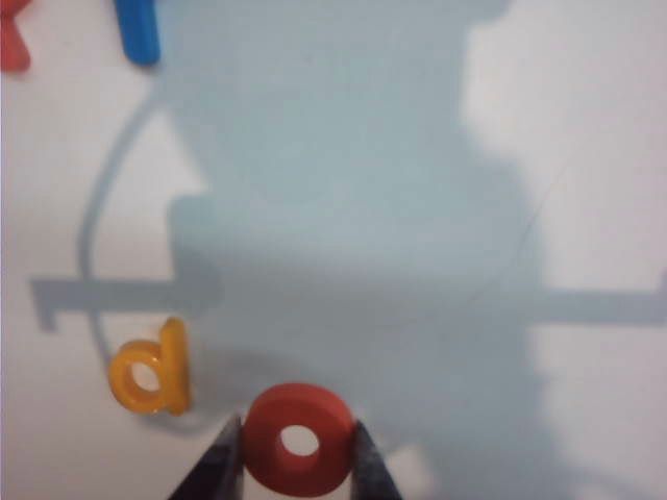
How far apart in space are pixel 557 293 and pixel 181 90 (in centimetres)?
11.4

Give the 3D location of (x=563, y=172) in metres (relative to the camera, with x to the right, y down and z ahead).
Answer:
(0.058, -0.020, 0.123)

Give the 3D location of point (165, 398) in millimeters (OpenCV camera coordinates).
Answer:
(-54, 46, 147)

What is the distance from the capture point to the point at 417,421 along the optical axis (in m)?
0.15

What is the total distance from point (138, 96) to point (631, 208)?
130mm

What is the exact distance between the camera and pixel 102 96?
0.391 ft

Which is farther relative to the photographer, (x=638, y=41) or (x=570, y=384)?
(x=570, y=384)

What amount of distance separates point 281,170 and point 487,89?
0.06 meters

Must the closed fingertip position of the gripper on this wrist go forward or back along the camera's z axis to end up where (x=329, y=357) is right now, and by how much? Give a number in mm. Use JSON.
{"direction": "forward", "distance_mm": 48}

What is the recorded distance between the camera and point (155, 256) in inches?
5.26

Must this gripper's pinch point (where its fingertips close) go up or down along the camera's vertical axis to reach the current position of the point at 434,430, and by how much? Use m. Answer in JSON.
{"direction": "down", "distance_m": 0.021}

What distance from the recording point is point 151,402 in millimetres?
148

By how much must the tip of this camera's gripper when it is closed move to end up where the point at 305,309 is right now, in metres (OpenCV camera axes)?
(-0.001, -0.019, 0.042)

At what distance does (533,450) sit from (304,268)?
95 mm

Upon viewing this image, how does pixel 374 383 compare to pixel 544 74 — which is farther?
pixel 374 383

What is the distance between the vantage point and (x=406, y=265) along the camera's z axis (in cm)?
13.2

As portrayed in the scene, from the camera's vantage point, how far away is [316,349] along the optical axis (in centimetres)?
14.2

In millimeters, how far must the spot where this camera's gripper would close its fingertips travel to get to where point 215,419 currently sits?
67

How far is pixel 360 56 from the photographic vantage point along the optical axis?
0.11 m

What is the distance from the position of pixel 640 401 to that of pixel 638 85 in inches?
3.69

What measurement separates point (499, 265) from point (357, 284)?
40 mm

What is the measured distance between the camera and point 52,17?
113 millimetres

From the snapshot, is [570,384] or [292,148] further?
[570,384]

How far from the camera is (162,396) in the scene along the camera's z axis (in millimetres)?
147

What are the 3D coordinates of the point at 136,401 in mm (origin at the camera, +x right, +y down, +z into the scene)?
(-63, 48, 148)
